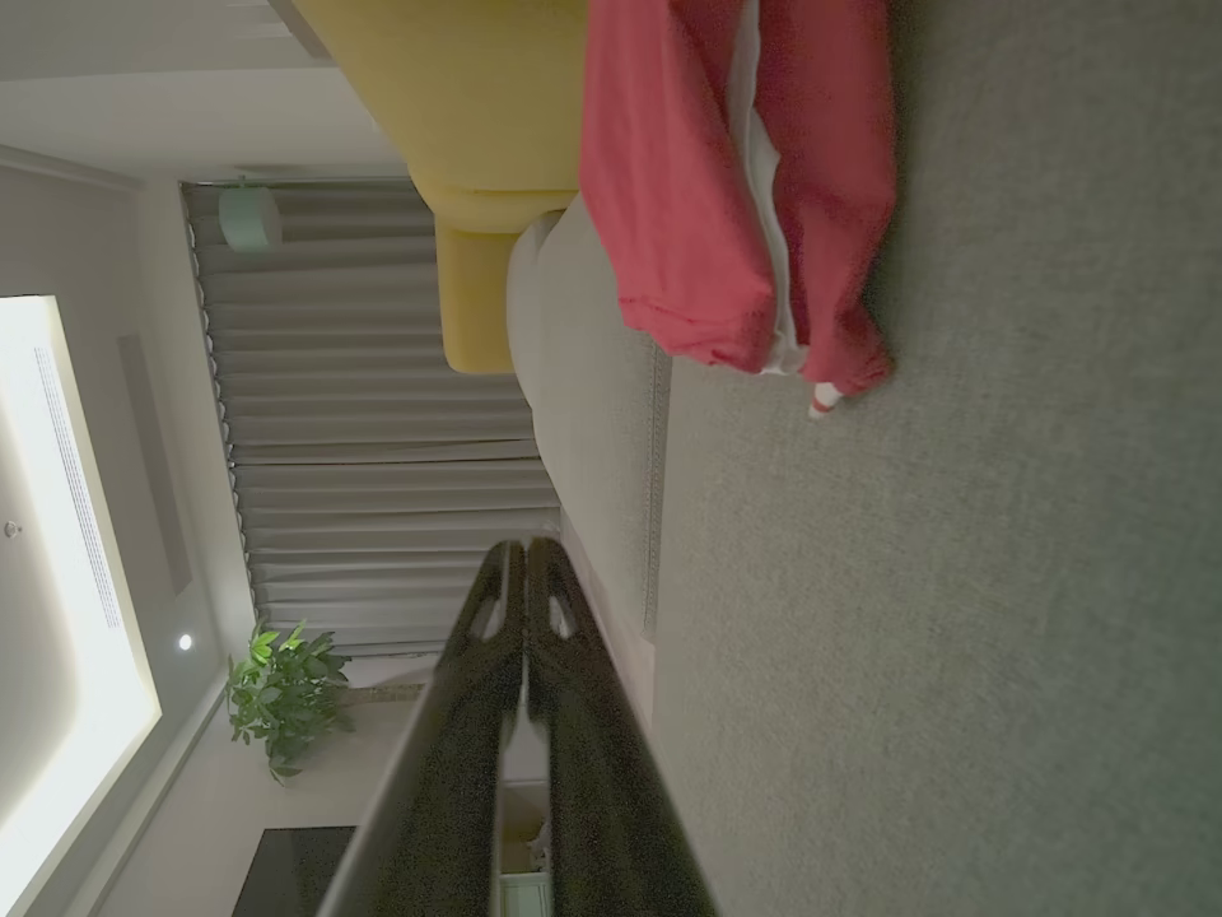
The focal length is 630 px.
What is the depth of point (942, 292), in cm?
14.8
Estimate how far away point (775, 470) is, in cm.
23.1
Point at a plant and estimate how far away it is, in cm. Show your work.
Position in the image: (284, 685)
Opposite edges: (233, 740), (339, 654)
Apparent span = sqrt((339 - 233)^2 + (740 - 654)^2) = 136 px
Physical span ≈ 72.8 cm
Depth = focal length * physical span / apparent span = 630 * 72.8 / 136 = 337.2 cm
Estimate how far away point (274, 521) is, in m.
3.970
